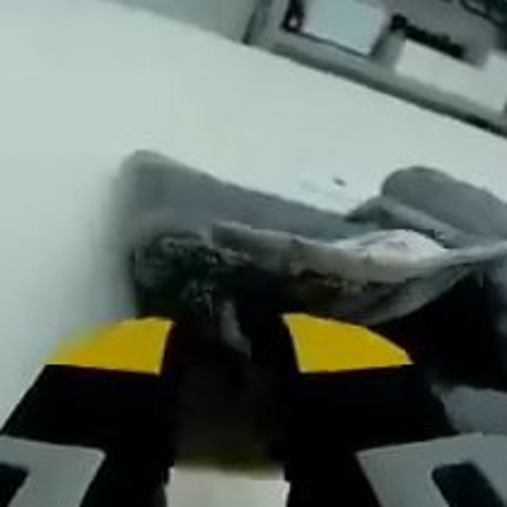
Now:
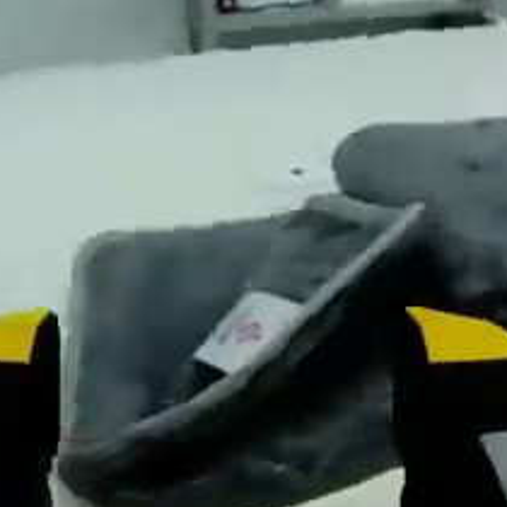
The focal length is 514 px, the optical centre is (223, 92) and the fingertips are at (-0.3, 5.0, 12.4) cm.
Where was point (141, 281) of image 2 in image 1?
[195, 209]
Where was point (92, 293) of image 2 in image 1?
[143, 195]
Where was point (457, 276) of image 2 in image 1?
[500, 314]
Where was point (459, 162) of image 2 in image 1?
[502, 230]
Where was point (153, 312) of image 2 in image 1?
[205, 239]
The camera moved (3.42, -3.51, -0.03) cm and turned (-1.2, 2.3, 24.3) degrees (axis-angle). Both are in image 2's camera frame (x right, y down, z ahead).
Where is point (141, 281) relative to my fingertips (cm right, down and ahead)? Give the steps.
In image 1: (195, 209)
Lens distortion: large, but it has little effect on this depth
Without the rotation = (195, 209) rotated by (1.2, -2.3, -24.3) degrees = (223, 204)
Parallax in x = 223 - 141 = 82 px
Pixels from centre = 223 - 223 = 0 px
Depth = (focal length * move right - pixels from centre * move ahead) / parallax = (514 * 3.42 - 0 * (-0.03)) / 82 = (1757.88 - 0) / 82 = 1757.88 / 82 = 21.4 cm
Right of the camera ~ -3.6 cm
Down from the camera ~ 8.4 cm
From the fingertips = (right, down, depth) - fingertips = (-3.6, 8.4, 21.4) - (-0.3, 5.0, 12.4) = (-3.3, 3.4, 9.0) cm
If I closed now, would that point be between the fingertips? no
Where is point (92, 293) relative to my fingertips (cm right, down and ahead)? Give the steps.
In image 1: (143, 195)
Lens distortion: too large to triangulate
Estimated depth ~ 20.2 cm
Right of the camera ~ -5.5 cm
Down from the camera ~ 8.6 cm
From the fingertips = (right, down, depth) - fingertips = (-5.5, 8.6, 20.2) - (-0.3, 5.0, 12.4) = (-5.2, 3.6, 7.8) cm
If I closed now, would that point be between the fingertips? no
